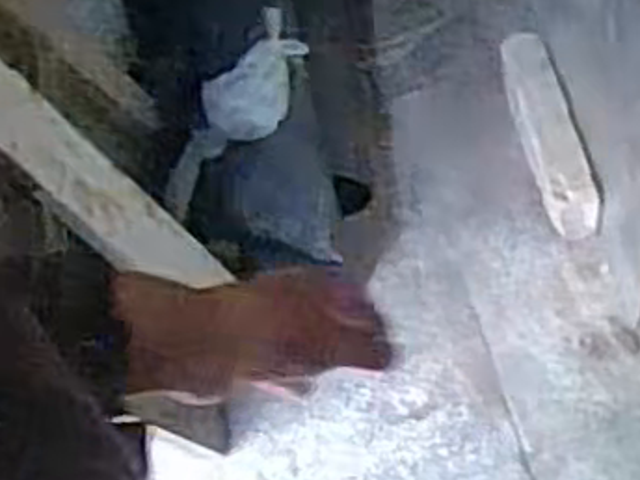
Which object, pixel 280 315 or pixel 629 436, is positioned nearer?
pixel 280 315

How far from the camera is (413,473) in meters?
1.422

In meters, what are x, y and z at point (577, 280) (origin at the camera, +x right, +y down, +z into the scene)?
(0.300, 0.047, 1.460)

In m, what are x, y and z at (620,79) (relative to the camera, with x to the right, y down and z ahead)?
(0.354, -0.190, 1.473)

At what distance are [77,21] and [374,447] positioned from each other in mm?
593

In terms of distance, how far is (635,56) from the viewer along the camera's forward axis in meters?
1.464

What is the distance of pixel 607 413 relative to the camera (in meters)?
1.403

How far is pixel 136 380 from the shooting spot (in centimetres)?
56.8

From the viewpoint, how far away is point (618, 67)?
4.831 ft

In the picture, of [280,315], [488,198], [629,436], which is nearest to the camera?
[280,315]

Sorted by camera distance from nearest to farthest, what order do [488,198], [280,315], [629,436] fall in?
[280,315]
[629,436]
[488,198]

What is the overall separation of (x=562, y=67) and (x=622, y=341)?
336 mm

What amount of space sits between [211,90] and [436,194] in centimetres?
30.2

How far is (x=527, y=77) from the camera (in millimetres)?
1515

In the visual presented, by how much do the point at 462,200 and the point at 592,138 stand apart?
0.173 m

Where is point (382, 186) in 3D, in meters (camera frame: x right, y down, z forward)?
(0.076, -0.065, 1.547)

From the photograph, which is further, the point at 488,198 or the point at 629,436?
the point at 488,198

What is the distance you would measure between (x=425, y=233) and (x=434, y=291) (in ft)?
0.232

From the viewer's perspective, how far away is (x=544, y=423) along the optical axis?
4.653ft

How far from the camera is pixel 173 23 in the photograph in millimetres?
1661

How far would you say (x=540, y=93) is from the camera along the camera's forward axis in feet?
4.955

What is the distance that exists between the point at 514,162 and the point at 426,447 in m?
0.357
